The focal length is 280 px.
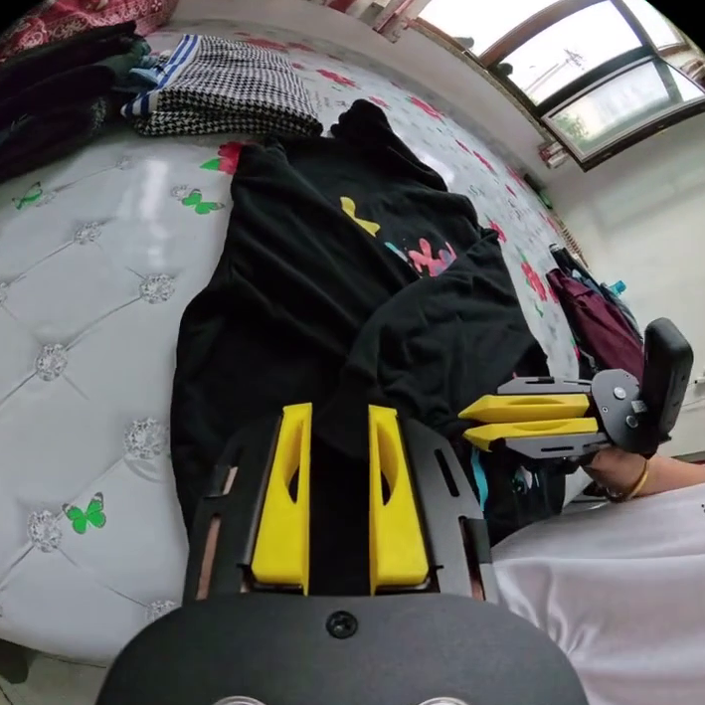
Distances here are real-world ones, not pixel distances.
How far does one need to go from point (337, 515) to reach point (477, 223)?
60.8 cm

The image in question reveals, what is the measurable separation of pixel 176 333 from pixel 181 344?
2.5cm

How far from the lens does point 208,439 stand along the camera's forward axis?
0.18 metres

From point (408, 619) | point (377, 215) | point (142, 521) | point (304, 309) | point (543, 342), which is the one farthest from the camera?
point (543, 342)

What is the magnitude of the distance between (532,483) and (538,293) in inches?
22.22

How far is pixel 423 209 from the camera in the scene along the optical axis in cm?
46.1

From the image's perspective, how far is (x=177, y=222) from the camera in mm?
250

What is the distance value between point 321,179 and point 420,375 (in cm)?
31.1

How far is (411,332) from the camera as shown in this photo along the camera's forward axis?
0.28 meters

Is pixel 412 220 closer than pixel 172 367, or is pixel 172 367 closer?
pixel 172 367

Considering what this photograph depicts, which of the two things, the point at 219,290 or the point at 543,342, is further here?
the point at 543,342

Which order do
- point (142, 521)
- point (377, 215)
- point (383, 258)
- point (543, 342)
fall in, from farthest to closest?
1. point (543, 342)
2. point (377, 215)
3. point (383, 258)
4. point (142, 521)

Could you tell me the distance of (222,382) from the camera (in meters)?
0.20

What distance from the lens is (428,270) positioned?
1.305 feet

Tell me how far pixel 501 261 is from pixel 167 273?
0.54 m

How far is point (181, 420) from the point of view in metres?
0.17

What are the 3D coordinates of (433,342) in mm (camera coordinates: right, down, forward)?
(87, -13, 297)

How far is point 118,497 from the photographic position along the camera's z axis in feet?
0.46

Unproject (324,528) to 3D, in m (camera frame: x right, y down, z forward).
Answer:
(-0.022, 0.136, 0.187)

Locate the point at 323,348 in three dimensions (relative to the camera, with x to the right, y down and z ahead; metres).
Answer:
(-0.026, -0.004, 0.249)

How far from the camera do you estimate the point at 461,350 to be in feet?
1.03

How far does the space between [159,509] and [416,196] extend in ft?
1.81
